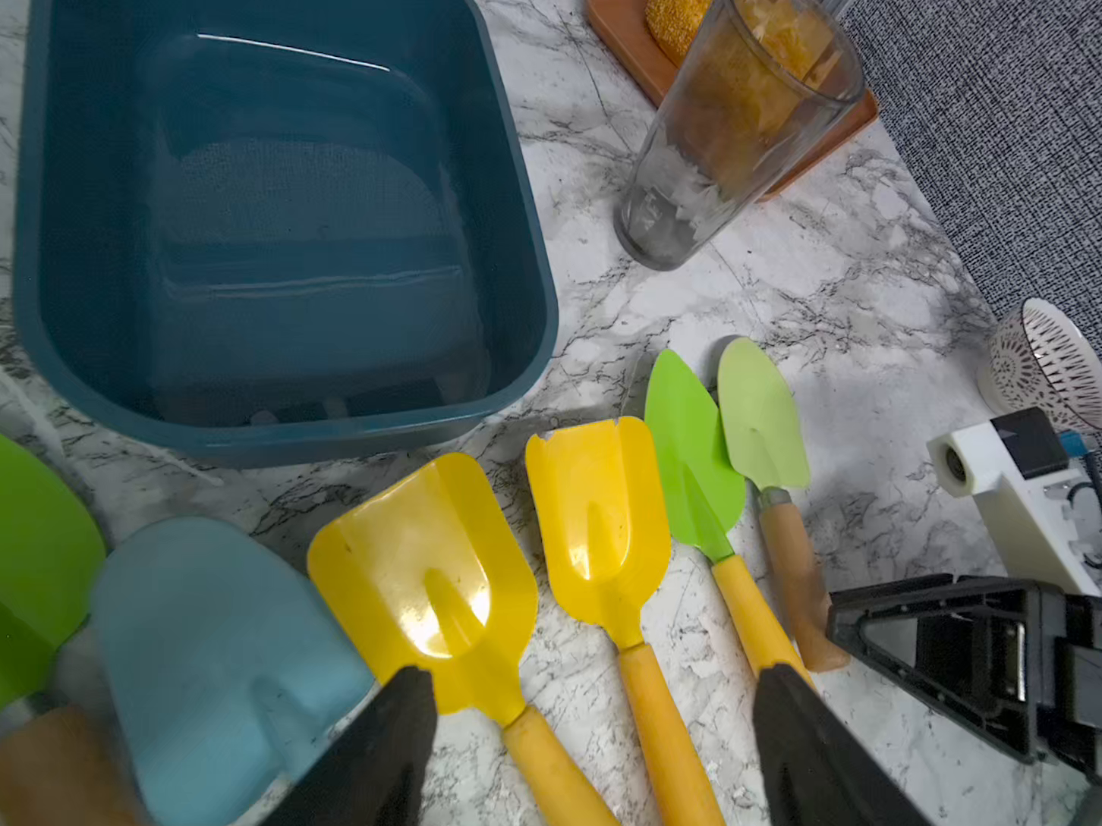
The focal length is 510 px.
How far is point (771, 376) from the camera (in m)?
0.329
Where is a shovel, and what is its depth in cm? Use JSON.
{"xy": [593, 469], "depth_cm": 24.1}
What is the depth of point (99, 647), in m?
0.166
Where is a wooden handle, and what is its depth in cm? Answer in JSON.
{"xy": [679, 781], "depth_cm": 20.5}
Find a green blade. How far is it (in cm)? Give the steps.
Pixel: (760, 412)
Edges: (743, 338), (774, 487)
Size in the image = sqrt((774 - 743)^2 + (487 - 338)^2) = 152 px
True size: about 9.0 cm
Depth = focal length * true size / size in the image = 510 * 9.0 / 152 = 30.2 cm
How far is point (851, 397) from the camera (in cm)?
36.9
